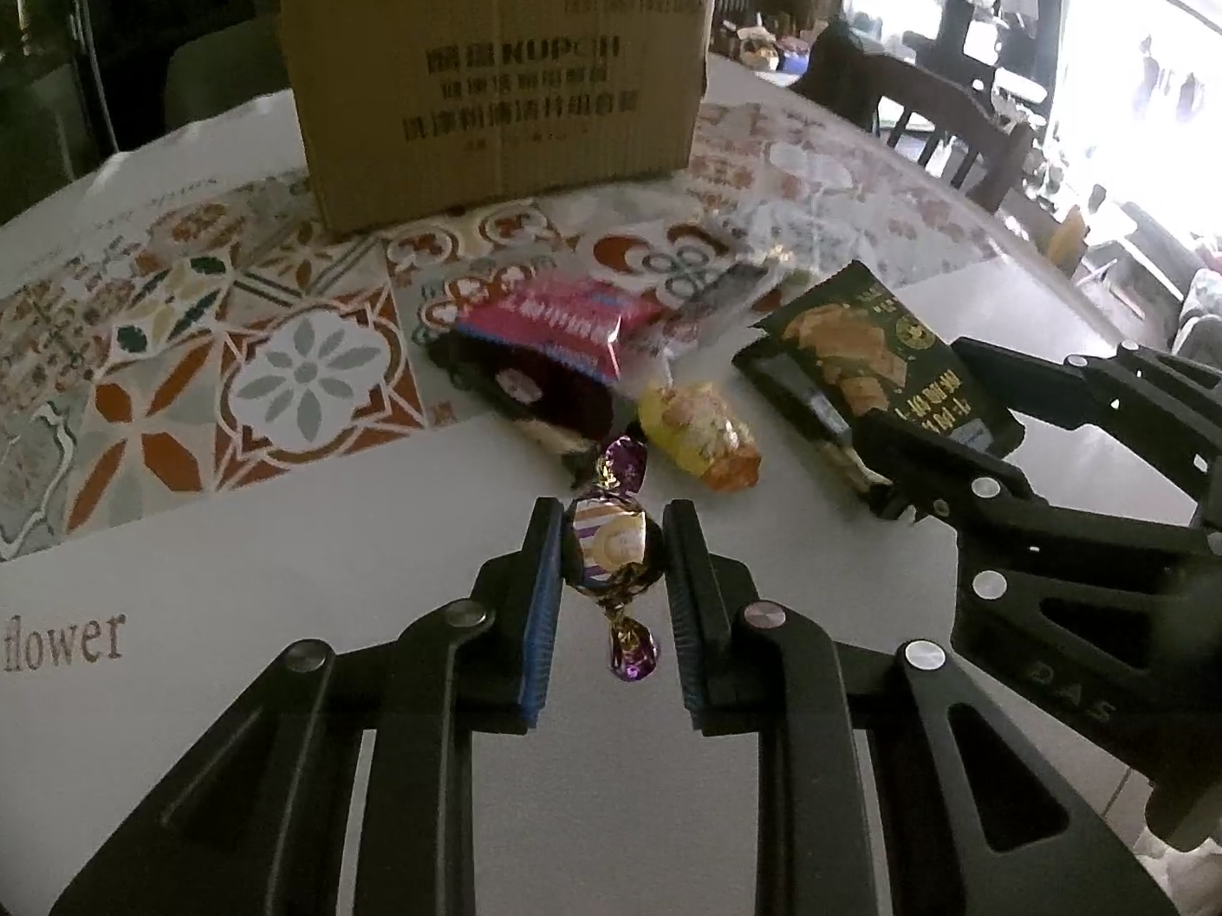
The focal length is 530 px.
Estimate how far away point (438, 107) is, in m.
0.23
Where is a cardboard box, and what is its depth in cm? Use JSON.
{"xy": [472, 74], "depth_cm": 22.7}
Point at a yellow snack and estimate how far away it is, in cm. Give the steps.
Location: (689, 422)
Edges: (659, 386), (743, 488)
Span in pixels = sqrt((743 - 659)^2 + (488 - 386)^2) = 132 px
Physical span ≈ 4.5 cm
Distance = focal length * physical span / span in pixels = 530 * 4.5 / 132 = 18.1 cm
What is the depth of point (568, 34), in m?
0.23
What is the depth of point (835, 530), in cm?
16.4
